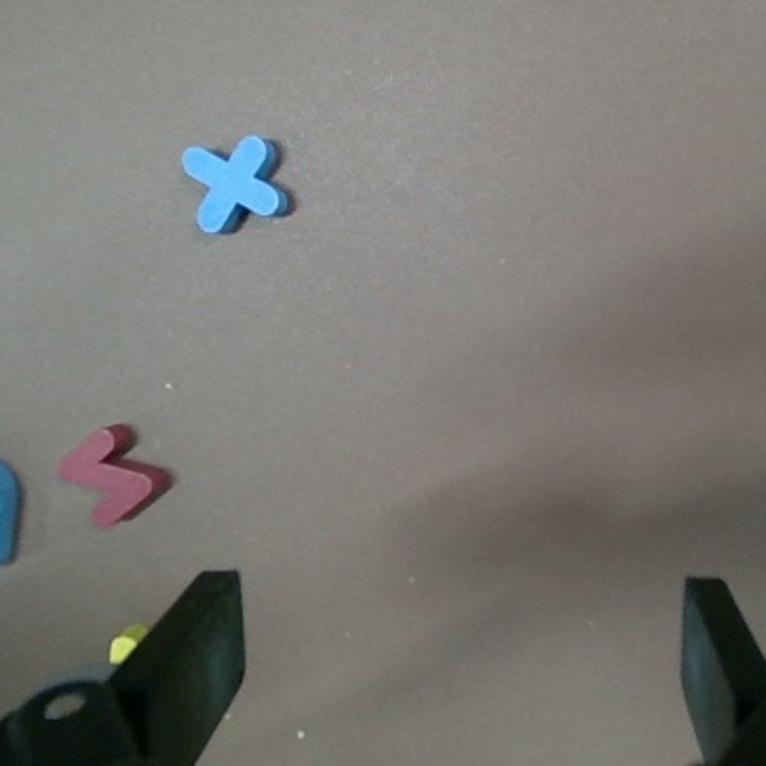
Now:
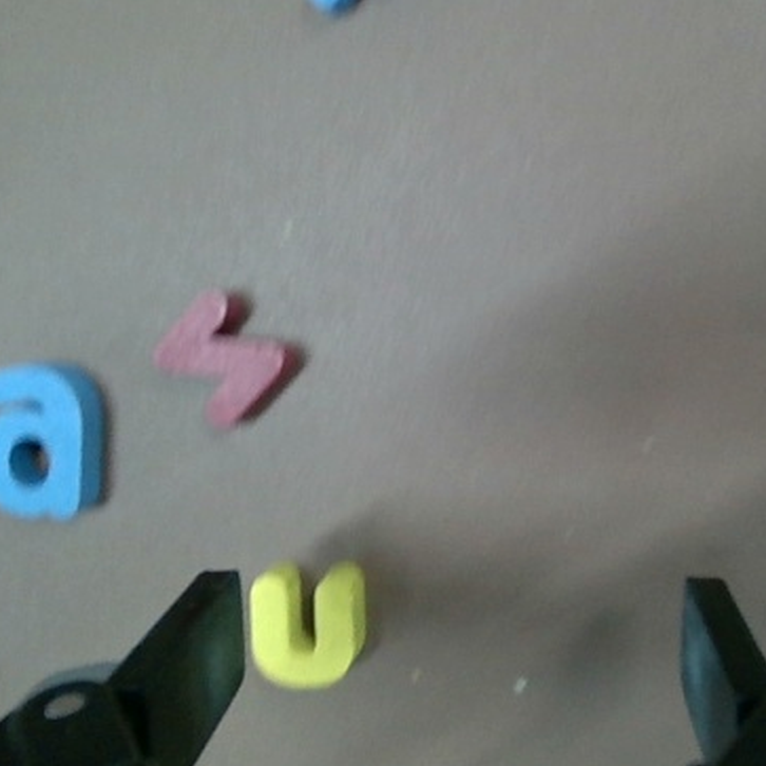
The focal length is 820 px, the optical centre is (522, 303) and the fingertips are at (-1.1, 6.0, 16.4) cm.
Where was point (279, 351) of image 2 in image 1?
[152, 476]
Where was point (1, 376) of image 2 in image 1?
out of view
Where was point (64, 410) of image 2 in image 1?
out of view
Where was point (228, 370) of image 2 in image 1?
[112, 485]
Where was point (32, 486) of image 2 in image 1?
out of view
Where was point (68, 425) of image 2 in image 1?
out of view
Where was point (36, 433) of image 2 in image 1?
out of view
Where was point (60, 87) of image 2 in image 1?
[3, 258]
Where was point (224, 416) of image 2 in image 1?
[107, 516]
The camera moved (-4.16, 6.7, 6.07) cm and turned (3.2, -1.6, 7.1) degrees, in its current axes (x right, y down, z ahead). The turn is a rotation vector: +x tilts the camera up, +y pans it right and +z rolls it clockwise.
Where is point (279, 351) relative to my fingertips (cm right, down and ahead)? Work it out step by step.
Match in image 1: (152, 476)
Lens distortion: small
Corrected for the turn = (152, 476) rotated by (-3.2, 1.6, -7.1) degrees = (201, 565)
Parallax in y = 565 - 351 = 214 px
Pixels from centre = 565 - 303 = 262 px
Depth = (focal length * move down - pixels from centre * move ahead) / parallax = (820 * 6.7 - 262 * 6.07) / 214 = (5494 - 1590.34) / 214 = 3903.66 / 214 = 18.2 cm
Right of the camera = (x - centre x) * depth / focal length = (279 - 522) * 18.2 / 820 = -5.4 cm
Down from the camera = (y - centre y) * depth / focal length = (351 - 303) * 18.2 / 820 = 1.1 cm
From the fingertips = (right, down, depth) - fingertips = (-5.4, 1.1, 18.2) - (-1.1, 6.0, 16.4) = (-4.3, -4.9, 1.8) cm
Is that point where the fingertips would close? no
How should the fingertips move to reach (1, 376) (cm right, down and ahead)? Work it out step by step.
Match in image 1: out of view, so can't triangulate
Depth by eye ~ 17.9 cm
Right of the camera = (x - centre x) * depth / focal length = (1 - 522) * 17.9 / 820 = -11.4 cm
Down from the camera = (y - centre y) * depth / focal length = (376 - 303) * 17.9 / 820 = 1.6 cm
From the fingertips = (right, down, depth) - fingertips = (-11.4, 1.6, 17.9) - (-1.1, 6.0, 16.4) = (-10.3, -4.4, 1.5) cm
Is that point where the fingertips would close? no
